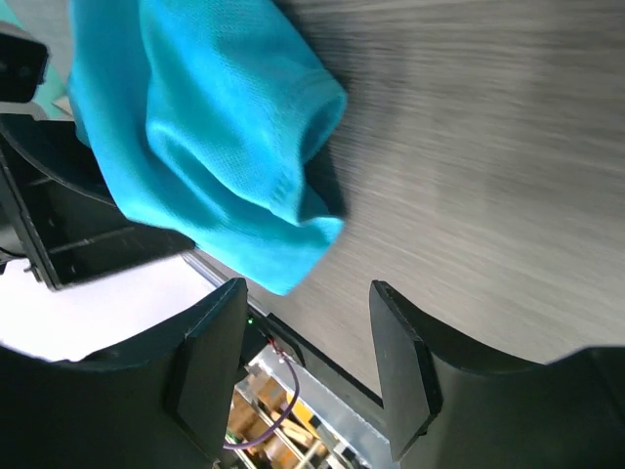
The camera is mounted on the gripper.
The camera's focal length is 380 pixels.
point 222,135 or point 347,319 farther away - Point 347,319
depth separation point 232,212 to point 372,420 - 34.1 centimeters
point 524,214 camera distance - 13.4 centimeters
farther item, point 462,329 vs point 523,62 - Point 462,329
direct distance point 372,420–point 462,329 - 37.3 centimeters
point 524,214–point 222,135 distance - 11.9 centimeters
